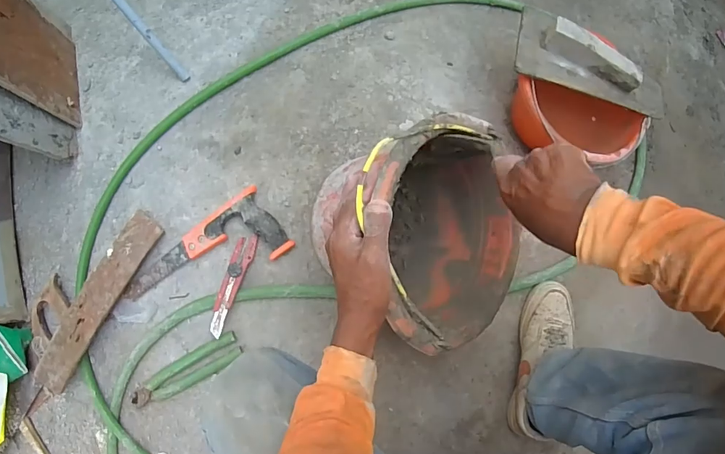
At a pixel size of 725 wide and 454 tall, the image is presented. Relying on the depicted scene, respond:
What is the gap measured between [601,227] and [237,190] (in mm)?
570

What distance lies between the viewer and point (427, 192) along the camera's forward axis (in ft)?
2.316

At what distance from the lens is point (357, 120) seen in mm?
762

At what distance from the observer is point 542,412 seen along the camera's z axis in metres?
0.587

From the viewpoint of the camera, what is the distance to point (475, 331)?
0.566 m

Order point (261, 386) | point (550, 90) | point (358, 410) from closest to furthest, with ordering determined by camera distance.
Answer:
point (358, 410)
point (261, 386)
point (550, 90)

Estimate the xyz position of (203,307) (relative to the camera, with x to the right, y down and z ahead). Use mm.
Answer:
(-256, 117, 670)

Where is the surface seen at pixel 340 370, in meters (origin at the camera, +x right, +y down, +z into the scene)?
(-0.022, 0.130, 0.394)

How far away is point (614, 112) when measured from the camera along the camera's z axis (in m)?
0.649

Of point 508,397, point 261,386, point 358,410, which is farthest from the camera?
point 508,397

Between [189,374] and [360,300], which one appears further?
[189,374]

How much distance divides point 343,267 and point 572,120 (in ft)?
1.498

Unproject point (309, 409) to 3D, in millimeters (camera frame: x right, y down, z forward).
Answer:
(-52, 163, 381)

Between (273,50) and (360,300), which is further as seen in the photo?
(273,50)

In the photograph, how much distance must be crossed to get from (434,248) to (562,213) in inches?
14.00

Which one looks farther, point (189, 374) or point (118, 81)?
point (118, 81)

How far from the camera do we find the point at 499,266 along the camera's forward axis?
631 millimetres

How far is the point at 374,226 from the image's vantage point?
408 millimetres

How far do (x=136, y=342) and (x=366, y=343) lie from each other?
1.560ft

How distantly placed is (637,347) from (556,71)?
1.779 feet

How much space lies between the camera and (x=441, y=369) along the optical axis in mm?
708

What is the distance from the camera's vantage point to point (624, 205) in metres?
0.310

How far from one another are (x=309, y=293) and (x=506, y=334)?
344 millimetres
